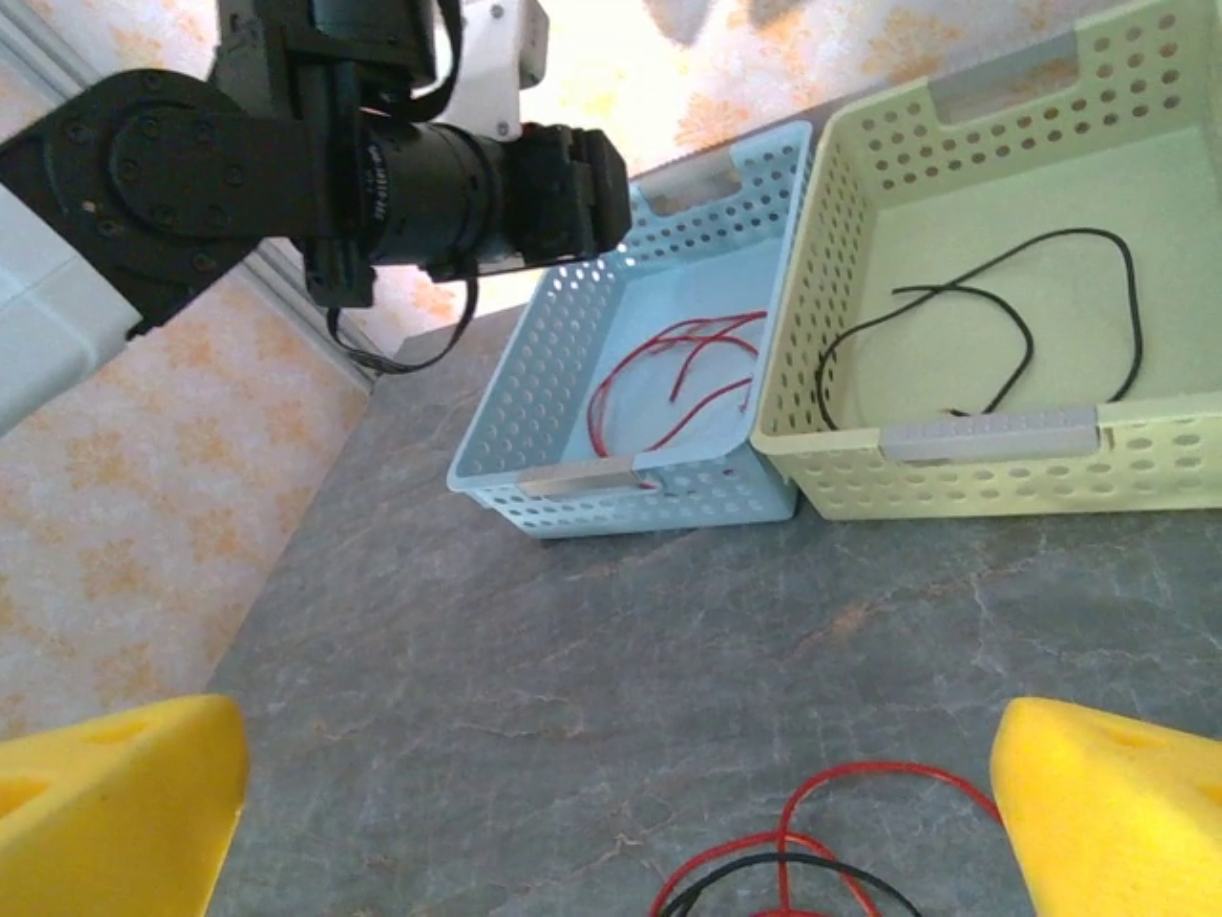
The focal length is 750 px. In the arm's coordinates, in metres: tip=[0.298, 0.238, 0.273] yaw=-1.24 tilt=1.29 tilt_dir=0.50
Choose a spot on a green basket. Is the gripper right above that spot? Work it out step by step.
Green basket: at (993, 436)
Where the gripper would land: below the picture
Offset right in the picture ≈ 0.067 m
Offset up in the picture ≈ 0.168 m
Picture right, in the arm's axes = (cos(yaw), sin(yaw)) = (cos(-1.24), sin(-1.24)) = (0.325, -0.946)
Picture up, in the arm's axes = (-sin(yaw), cos(yaw)) = (0.946, 0.325)
Move = offset right * picture right + offset up * picture up = 0.067 * (0.325, -0.946) + 0.168 * (0.946, 0.325) = (0.181, -0.009) m
Goal = tip + move = (0.298, 0.238) + (0.181, -0.009) = (0.479, 0.229) m
Distance to move = sqrt(0.181^2 + (-0.009)^2) = 0.181 m
Lined up (within 0.02 m)? 0.181 >= 0.02, so no
